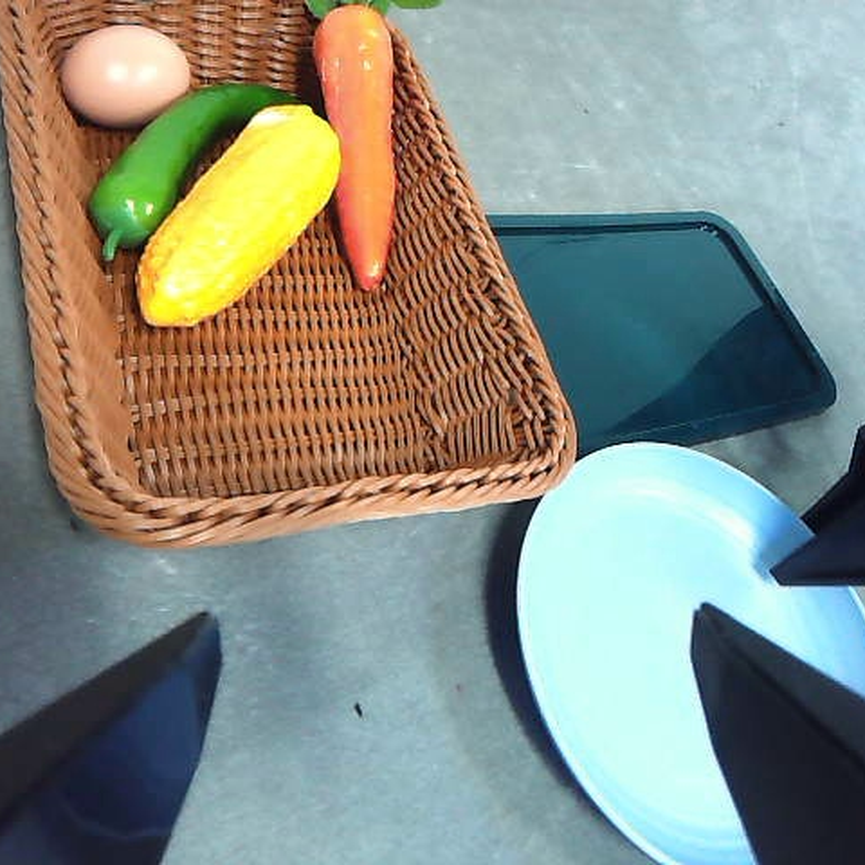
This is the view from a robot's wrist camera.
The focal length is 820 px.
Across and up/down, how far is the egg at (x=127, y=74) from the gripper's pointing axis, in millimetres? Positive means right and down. [-152, -93]
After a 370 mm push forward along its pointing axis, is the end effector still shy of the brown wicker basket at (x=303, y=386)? no
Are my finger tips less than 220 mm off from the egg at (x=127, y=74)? no
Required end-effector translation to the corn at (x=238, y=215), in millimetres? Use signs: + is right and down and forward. [-93, -36, +250]
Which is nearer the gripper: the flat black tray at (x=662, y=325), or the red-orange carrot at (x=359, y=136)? red-orange carrot
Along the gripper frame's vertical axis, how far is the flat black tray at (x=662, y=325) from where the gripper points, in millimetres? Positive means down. +44
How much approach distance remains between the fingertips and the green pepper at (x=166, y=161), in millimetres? 279
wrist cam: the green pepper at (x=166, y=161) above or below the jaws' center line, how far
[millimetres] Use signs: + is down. -57
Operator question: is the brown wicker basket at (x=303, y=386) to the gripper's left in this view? yes
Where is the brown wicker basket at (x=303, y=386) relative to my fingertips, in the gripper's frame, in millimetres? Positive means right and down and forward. [-71, +39, +249]
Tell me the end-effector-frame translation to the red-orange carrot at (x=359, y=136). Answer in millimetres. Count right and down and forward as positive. [-50, -67, +325]
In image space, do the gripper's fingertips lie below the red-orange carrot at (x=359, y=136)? yes
